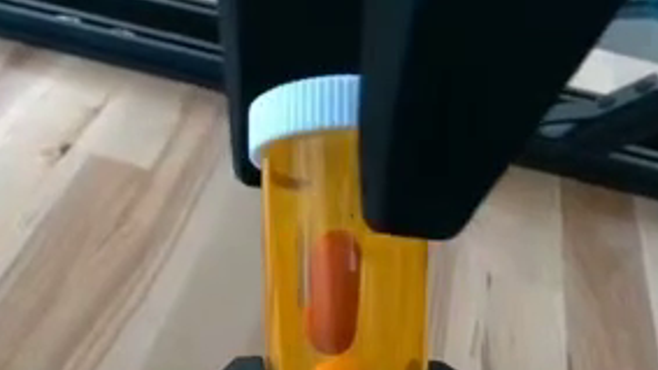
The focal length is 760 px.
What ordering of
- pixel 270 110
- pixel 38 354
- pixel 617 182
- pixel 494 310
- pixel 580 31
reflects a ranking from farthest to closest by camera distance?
1. pixel 617 182
2. pixel 494 310
3. pixel 38 354
4. pixel 270 110
5. pixel 580 31

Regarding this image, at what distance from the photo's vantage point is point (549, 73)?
0.264 ft

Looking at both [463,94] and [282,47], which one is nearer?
[463,94]

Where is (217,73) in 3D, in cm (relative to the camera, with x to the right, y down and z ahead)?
(-6.9, -6.7, 46.8)

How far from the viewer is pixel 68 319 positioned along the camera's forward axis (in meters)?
0.312

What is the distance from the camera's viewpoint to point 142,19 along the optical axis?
1.643 ft

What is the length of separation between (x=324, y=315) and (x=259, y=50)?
0.149ft

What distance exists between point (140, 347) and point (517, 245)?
8.06 inches

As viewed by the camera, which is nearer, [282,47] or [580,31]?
[580,31]

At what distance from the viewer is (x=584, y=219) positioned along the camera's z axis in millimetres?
429

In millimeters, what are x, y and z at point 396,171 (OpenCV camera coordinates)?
(7, -1, 84)

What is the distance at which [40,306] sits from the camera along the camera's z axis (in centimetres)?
31.5

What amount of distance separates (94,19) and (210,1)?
0.079 metres

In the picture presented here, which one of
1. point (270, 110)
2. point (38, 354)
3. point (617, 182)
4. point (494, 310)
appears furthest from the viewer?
point (617, 182)

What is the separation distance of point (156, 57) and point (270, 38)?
373 mm

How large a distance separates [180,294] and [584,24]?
0.281 metres

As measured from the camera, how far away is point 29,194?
0.371 m

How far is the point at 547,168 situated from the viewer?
0.459 meters

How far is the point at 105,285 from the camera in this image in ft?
1.086

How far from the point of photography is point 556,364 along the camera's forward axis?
339mm

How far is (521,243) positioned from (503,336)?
0.071m

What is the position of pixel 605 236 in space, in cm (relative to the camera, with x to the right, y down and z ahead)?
(15.1, 2.9, 42.1)

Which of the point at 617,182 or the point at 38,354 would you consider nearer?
the point at 38,354
